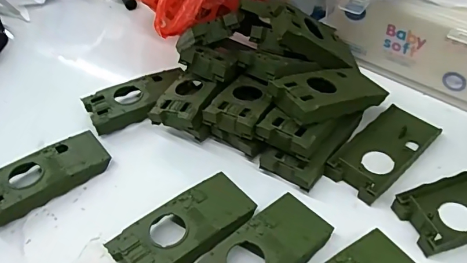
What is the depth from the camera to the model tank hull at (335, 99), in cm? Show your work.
Opposite edges: (275, 104), (376, 83)
True size parallel to the image plane ≈ 8.7 cm
Size in pixels = sqrt((376 - 275)^2 + (104 - 83)^2) = 103 px
Focal length ≈ 420 px
Depth = focal length * true size / size in pixels = 420 * 8.7 / 103 = 35.5 cm
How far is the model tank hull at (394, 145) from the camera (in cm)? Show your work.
Opposite edges: (357, 197), (430, 124)
True size parallel to the image plane ≈ 8.6 cm
Size in pixels = sqrt((430 - 357)^2 + (197 - 124)^2) = 103 px
Depth = focal length * true size / size in pixels = 420 * 8.6 / 103 = 35.1 cm
